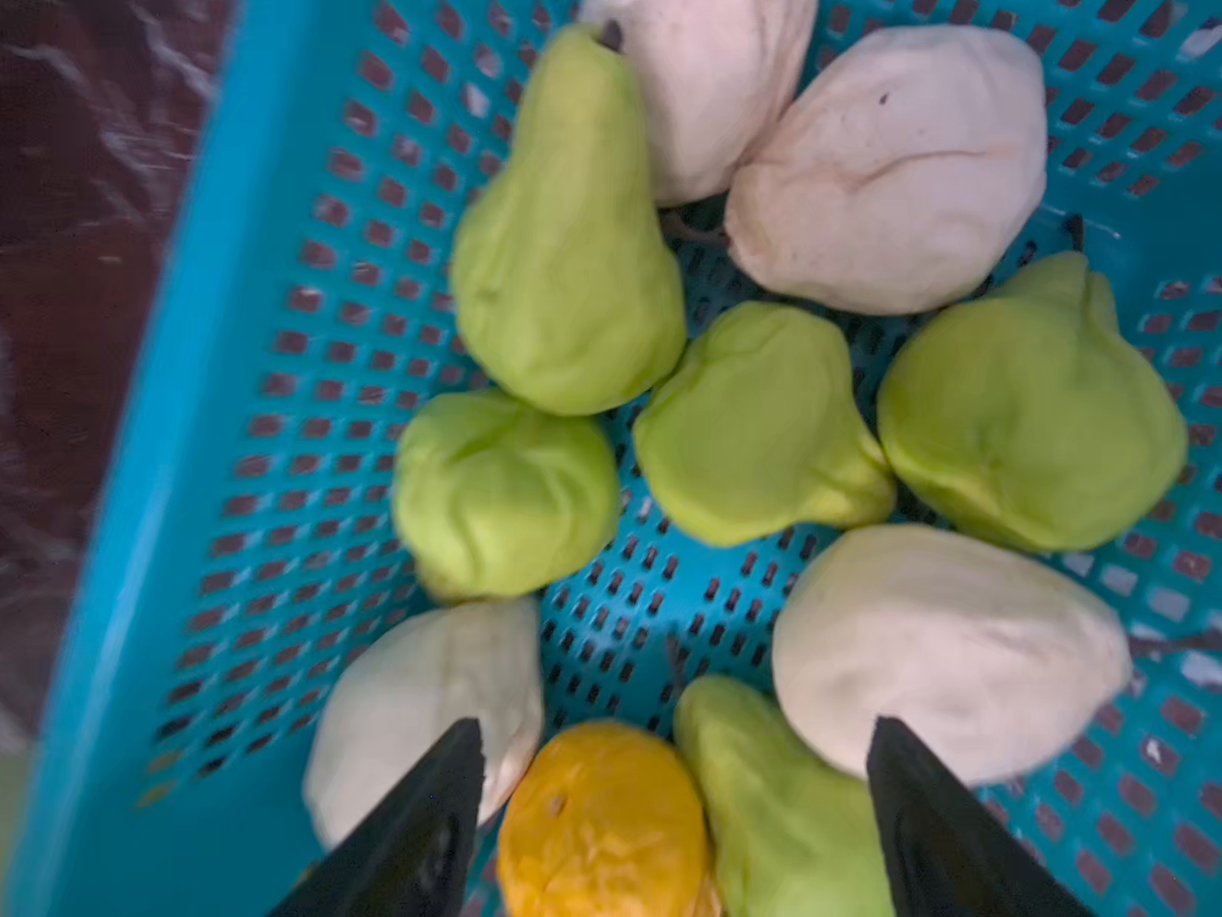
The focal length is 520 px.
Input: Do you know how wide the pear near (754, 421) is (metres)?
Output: 0.07 m
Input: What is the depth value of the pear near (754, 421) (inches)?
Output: 6 in
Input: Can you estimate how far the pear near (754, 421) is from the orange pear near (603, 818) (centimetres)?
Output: 13 cm
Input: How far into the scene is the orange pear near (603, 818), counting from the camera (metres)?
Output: 0.16 m
